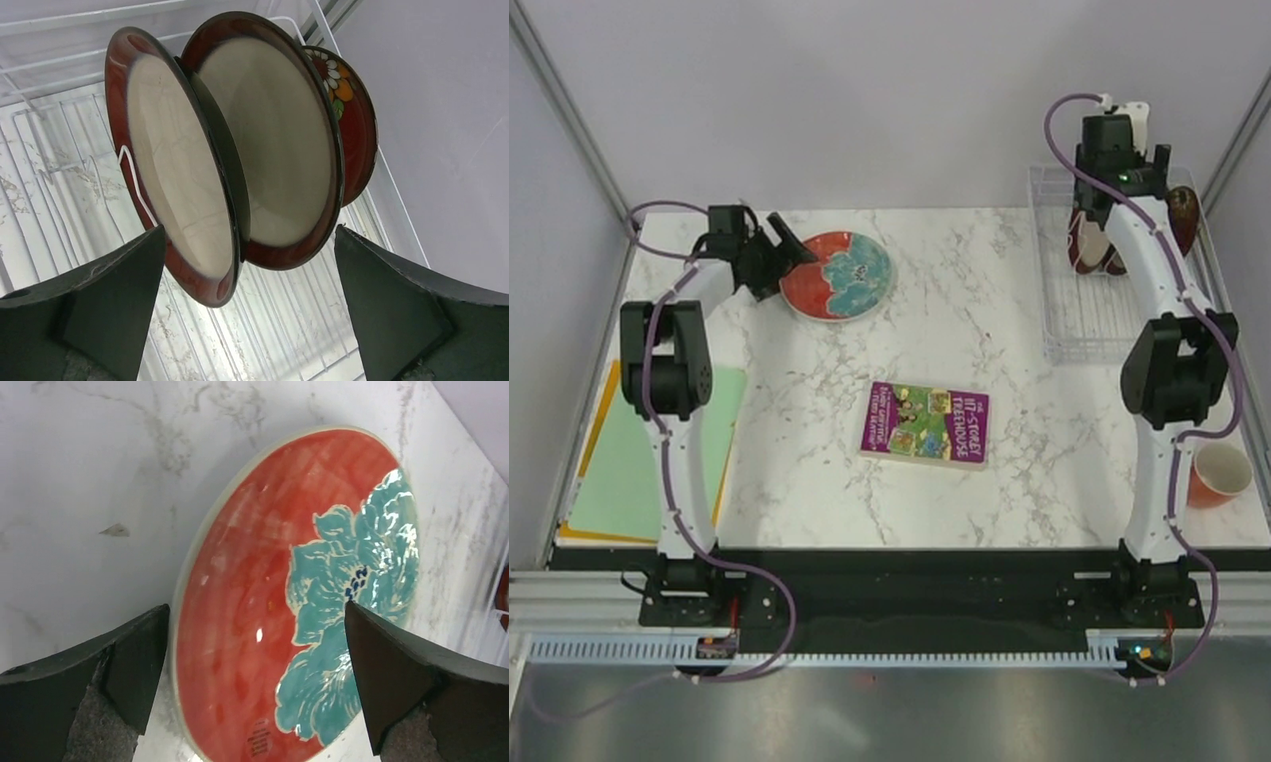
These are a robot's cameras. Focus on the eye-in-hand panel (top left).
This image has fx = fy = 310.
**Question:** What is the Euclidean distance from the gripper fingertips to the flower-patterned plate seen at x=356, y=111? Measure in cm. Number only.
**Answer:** 17.9

